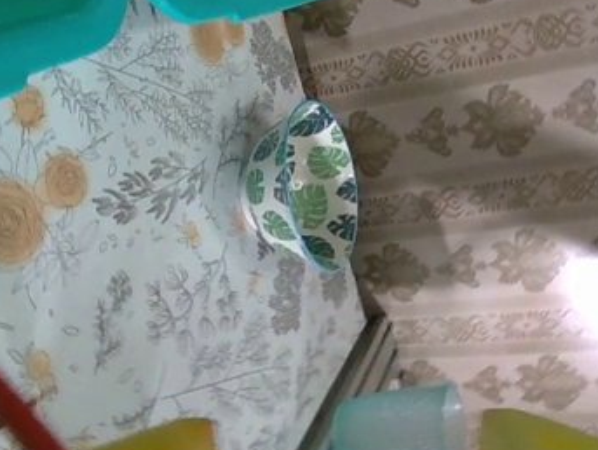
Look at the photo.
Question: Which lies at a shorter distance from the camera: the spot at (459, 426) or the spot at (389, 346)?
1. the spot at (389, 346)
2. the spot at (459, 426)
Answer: 2

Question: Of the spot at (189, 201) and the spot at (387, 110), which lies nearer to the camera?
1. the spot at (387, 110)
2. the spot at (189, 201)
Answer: 2

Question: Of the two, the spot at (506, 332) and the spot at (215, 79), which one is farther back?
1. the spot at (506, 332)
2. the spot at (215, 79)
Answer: 1

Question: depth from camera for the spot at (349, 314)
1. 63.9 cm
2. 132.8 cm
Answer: 1

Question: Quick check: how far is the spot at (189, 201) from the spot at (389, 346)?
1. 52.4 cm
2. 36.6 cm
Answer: 2

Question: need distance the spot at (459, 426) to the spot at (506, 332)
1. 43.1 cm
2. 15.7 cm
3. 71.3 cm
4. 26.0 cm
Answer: 2

